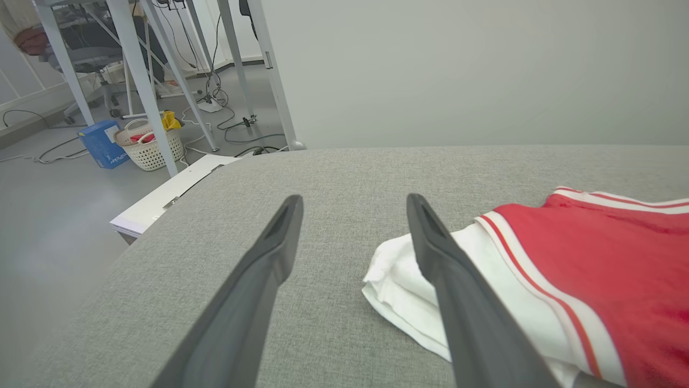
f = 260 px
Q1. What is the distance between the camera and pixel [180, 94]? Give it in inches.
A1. 88.1 in.

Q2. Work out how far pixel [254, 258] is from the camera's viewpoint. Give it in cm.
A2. 7.5 cm.

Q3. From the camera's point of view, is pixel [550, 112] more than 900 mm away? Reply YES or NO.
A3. NO.

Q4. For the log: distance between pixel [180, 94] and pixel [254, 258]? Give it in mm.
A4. 2694 mm.

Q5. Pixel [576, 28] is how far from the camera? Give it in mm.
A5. 393 mm.

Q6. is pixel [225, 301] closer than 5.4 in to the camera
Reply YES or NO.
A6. YES.

